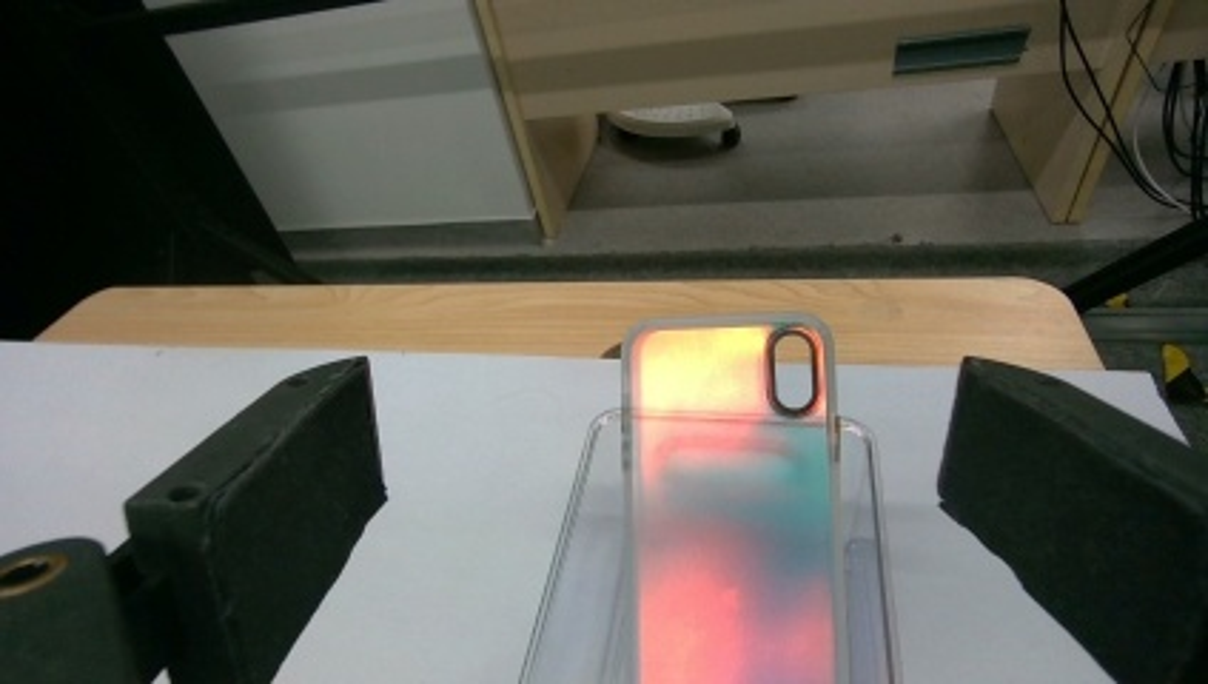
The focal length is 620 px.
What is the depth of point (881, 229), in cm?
141.8
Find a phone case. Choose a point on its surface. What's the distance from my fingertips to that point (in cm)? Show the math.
Where the fingertips would meet: at (651, 377), depth ~ 11.2 cm
Phone case: at (727, 408), depth ~ 22.0 cm
Forward = object depth - fingertip depth = 22.0 - 11.2 = 10.8 cm
Right of the fingertips ~ 3.6 cm
Down from the fingertips ~ 1.8 cm
Distance = sqrt(forward**2 + right**2 + down**2) = sqrt(10.8**2 + 3.6**2 + 1.8**2) = 11.5 cm
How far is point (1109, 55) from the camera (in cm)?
108.4
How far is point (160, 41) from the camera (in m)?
1.237
